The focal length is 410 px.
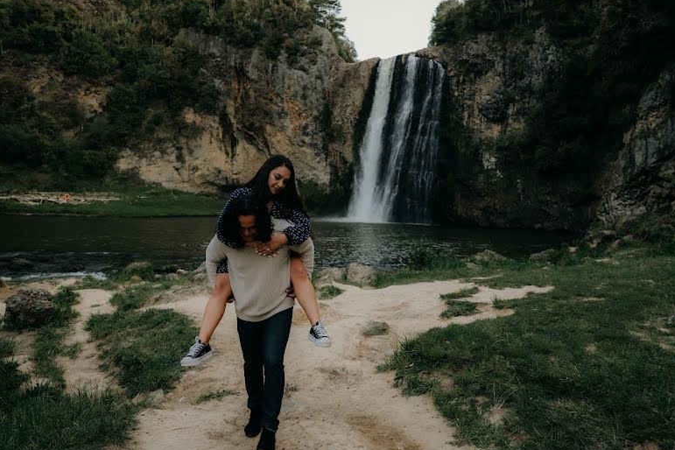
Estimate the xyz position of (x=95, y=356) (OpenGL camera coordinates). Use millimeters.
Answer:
(-3563, -1939, -6274)

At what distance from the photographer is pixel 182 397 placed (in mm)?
4781

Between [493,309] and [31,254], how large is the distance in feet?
55.5

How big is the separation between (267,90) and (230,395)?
37169 millimetres

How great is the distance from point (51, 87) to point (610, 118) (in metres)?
43.4

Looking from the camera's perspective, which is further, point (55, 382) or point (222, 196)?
point (222, 196)

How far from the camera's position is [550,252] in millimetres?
14153

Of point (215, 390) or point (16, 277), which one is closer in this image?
point (215, 390)

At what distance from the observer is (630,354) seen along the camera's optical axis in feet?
14.0

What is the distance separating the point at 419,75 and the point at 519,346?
104 ft

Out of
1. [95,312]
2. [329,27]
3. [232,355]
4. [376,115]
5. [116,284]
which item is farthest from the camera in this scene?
[329,27]

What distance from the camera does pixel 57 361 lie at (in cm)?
618

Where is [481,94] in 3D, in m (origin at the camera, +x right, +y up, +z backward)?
(11.25, 10.12, -31.27)

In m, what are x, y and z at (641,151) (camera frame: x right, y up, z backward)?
(14.13, 3.45, -18.53)

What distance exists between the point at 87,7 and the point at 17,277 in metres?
41.2

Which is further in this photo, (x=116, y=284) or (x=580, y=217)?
(x=580, y=217)

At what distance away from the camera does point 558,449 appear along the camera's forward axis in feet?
10.1

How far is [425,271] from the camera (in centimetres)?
1195

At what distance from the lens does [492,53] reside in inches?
1206

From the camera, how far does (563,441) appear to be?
3102 millimetres

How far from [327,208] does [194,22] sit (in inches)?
947

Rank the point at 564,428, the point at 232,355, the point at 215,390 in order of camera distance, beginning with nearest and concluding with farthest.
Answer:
the point at 564,428 < the point at 215,390 < the point at 232,355

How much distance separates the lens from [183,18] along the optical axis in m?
42.8
